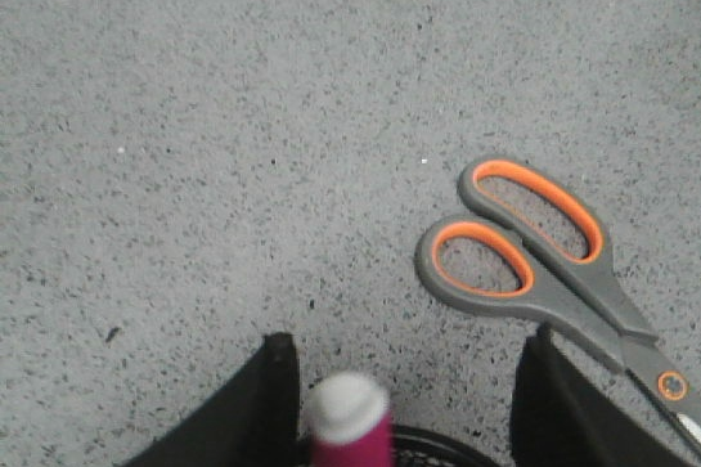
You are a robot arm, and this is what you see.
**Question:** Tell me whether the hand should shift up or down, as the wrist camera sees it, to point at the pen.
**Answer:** down

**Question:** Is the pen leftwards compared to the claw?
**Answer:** yes

